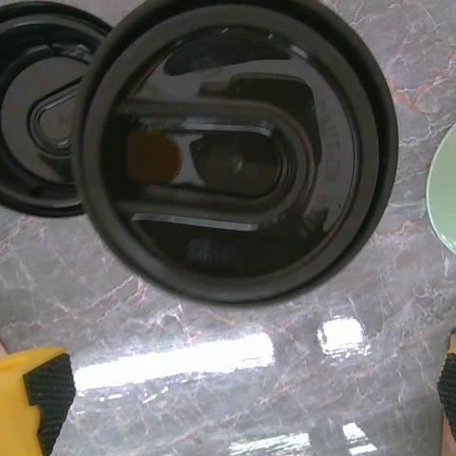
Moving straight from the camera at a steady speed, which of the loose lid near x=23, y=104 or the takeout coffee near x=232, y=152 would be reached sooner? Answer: the takeout coffee
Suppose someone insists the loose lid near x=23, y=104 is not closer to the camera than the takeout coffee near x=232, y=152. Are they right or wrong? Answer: right
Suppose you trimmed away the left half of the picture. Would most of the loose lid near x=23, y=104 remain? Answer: no
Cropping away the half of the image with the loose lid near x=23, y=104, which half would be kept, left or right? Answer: right
